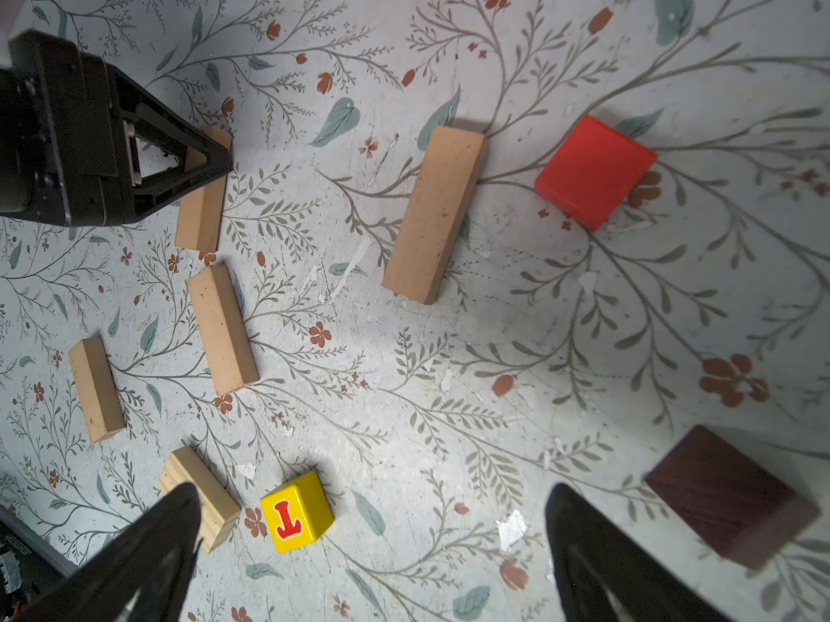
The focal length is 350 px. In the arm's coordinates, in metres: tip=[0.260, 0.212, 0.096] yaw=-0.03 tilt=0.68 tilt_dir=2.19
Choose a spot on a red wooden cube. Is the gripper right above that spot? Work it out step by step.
Red wooden cube: at (597, 167)
Spot straight below the gripper: (446, 421)
Error right in the picture ≈ 0.065 m
Error up in the picture ≈ 0.102 m
Picture right, in the arm's axes = (cos(yaw), sin(yaw)) = (cos(-0.03), sin(-0.03)) = (1.000, -0.030)
Picture up, in the arm's axes = (-sin(yaw), cos(yaw)) = (0.030, 1.000)
Move = error right × picture right + error up × picture up = 0.065 × (1.000, -0.030) + 0.102 × (0.030, 1.000) = (0.068, 0.100) m
New position = tip + move = (0.260, 0.212) + (0.068, 0.100) = (0.328, 0.312) m
Distance to move = √(0.068² + 0.100²) = 0.121 m
Lined up (within 0.02 m)? 0.121 ≥ 0.02, so no
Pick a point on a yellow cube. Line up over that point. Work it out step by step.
Yellow cube: at (296, 506)
Spot straight below the gripper: (446, 421)
Error right in the picture ≈ -0.077 m
Error up in the picture ≈ -0.045 m
Picture right, in the arm's axes = (cos(yaw), sin(yaw)) = (cos(-0.03), sin(-0.03)) = (1.000, -0.030)
Picture up, in the arm's axes = (-sin(yaw), cos(yaw)) = (0.030, 1.000)
Move = error right × picture right + error up × picture up = -0.077 × (1.000, -0.030) + (-0.045) × (0.030, 1.000) = (-0.078, -0.043) m
New position = tip + move = (0.260, 0.212) + (-0.078, -0.043) = (0.182, 0.169) m
Distance to move = √((-0.078)² + (-0.043)²) = 0.089 m
Lined up already (within 0.02 m)? 0.089 ≥ 0.02, so no
